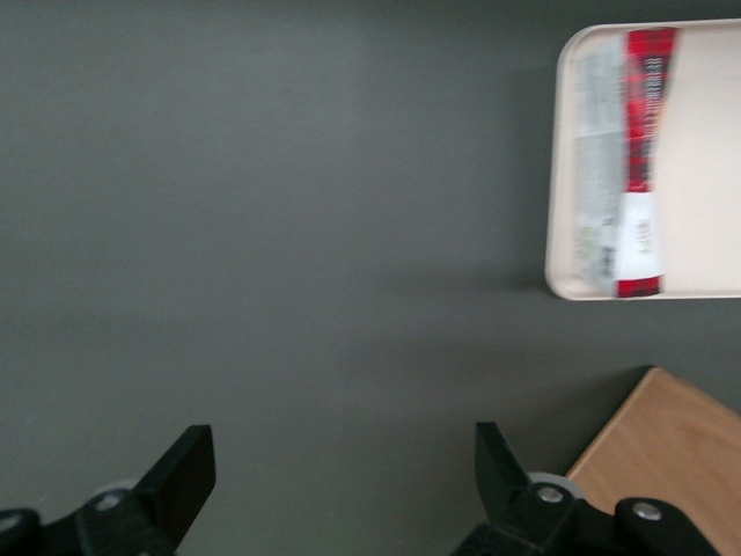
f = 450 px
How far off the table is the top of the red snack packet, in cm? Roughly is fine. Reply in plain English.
Measured up from the table, the highest point of the red snack packet is at 8 centimeters.
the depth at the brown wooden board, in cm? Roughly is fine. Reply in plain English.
From where the picture was taken, the brown wooden board is about 43 centimeters away.
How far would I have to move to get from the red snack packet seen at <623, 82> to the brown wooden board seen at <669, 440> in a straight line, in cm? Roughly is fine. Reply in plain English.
The distance separating the red snack packet seen at <623, 82> and the brown wooden board seen at <669, 440> is roughly 34 centimeters.
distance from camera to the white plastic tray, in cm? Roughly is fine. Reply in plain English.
From where the picture was taken, the white plastic tray is about 45 centimeters away.
